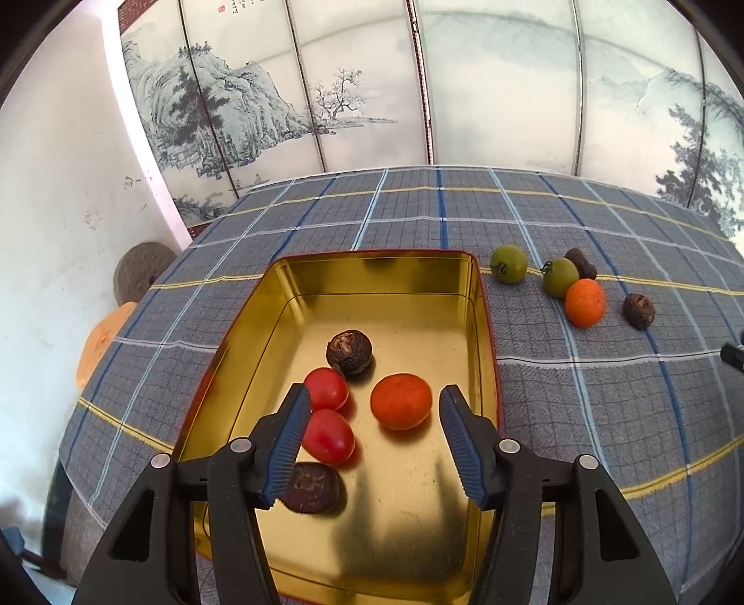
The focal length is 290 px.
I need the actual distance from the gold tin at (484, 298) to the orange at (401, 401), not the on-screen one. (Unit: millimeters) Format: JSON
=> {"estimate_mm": 83}
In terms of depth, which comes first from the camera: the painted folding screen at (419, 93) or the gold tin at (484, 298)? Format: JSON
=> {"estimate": "gold tin"}
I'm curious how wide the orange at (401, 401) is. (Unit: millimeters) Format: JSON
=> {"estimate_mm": 37}
